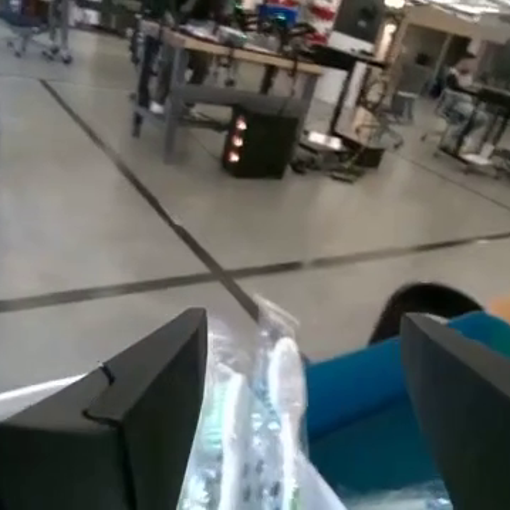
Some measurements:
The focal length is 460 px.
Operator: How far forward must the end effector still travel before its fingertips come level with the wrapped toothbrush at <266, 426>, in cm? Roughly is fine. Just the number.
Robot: 4
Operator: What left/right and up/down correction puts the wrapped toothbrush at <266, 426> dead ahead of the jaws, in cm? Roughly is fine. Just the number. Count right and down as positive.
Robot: [-1, 6]
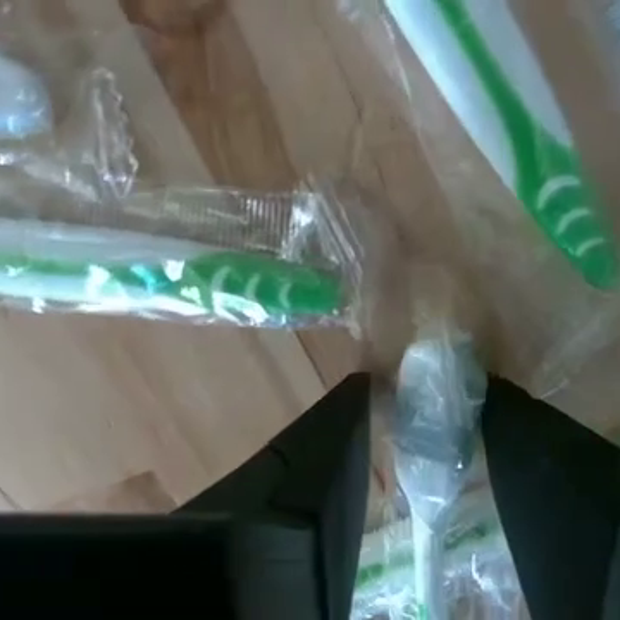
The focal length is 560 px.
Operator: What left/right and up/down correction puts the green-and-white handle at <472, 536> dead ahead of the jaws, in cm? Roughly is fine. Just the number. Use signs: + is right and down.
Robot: [1, 2]
